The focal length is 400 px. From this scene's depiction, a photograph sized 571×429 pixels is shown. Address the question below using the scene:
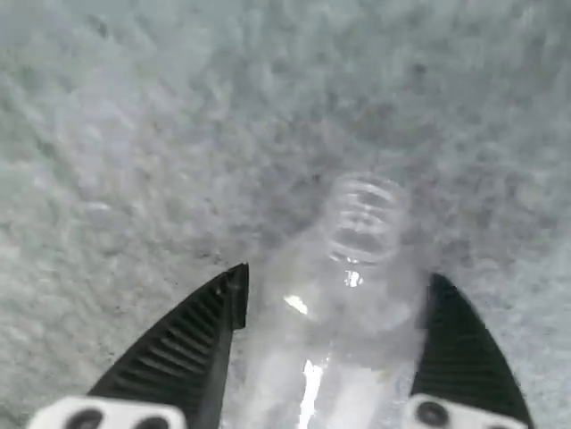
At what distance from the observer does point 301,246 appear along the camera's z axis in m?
0.13

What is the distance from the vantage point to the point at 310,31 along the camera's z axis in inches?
3.74

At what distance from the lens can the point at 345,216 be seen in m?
0.12

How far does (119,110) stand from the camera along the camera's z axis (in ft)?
0.36

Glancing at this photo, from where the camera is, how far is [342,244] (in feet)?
0.41

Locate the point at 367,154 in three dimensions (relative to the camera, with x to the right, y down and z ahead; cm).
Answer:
(2.0, -1.6, 10.8)

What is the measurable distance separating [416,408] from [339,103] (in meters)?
0.07

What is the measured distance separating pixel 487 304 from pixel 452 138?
0.189ft

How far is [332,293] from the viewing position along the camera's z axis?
126 mm

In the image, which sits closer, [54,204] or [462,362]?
[462,362]

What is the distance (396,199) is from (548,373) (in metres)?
0.09

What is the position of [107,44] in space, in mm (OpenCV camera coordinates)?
(-47, -43, 102)

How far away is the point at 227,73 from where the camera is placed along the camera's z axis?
4.02 inches

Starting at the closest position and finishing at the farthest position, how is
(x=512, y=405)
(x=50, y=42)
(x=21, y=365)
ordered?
(x=512, y=405) → (x=50, y=42) → (x=21, y=365)

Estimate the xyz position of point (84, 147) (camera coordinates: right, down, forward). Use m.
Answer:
(-0.061, -0.020, 0.118)

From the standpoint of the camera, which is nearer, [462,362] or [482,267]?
[462,362]

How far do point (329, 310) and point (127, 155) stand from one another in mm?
78

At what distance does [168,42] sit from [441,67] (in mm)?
67

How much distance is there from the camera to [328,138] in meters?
0.11

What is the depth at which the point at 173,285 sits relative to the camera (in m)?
0.14

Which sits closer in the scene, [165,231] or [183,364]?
[183,364]

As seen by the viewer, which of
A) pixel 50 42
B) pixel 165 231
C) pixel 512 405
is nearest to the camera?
pixel 512 405

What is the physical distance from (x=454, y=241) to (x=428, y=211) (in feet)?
0.04
